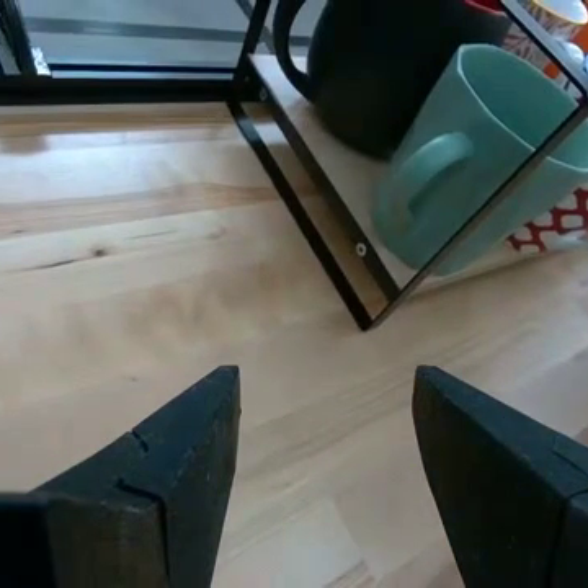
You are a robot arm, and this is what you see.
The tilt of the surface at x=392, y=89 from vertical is 5°.
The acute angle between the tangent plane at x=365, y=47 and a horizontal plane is 90°.
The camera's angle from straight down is 41°.
